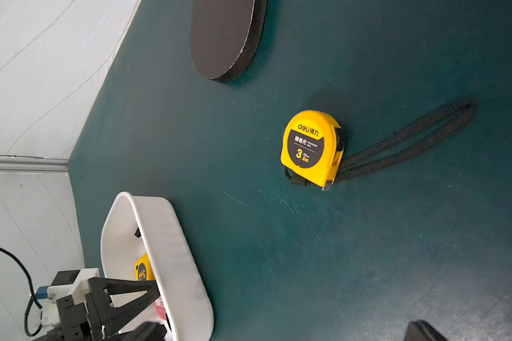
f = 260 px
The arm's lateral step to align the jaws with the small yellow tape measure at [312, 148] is 0.030 metres to the right.
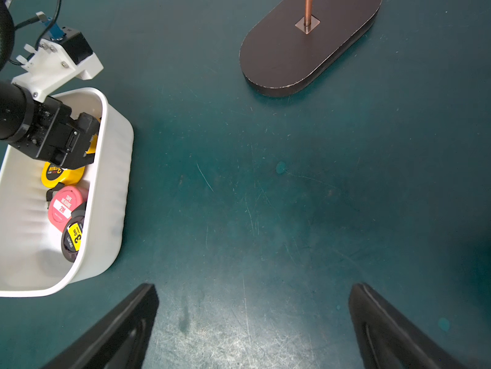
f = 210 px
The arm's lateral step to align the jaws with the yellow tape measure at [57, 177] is 0.291 metres to the left.
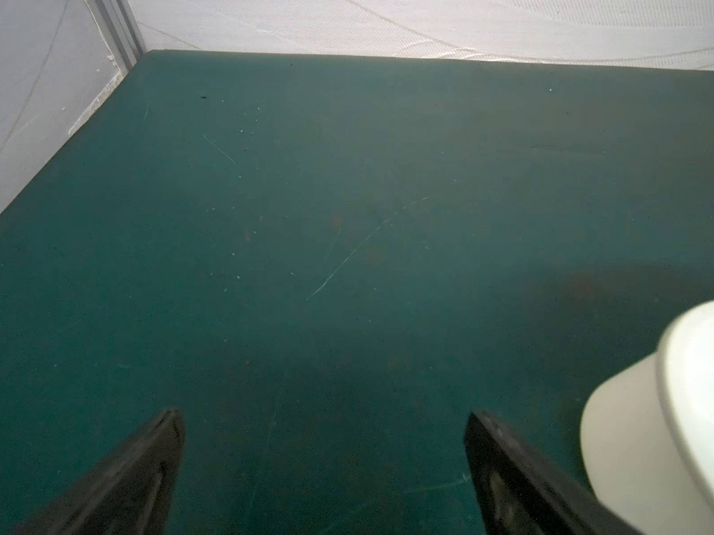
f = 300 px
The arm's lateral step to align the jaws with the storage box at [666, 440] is 0.101 metres to the right.
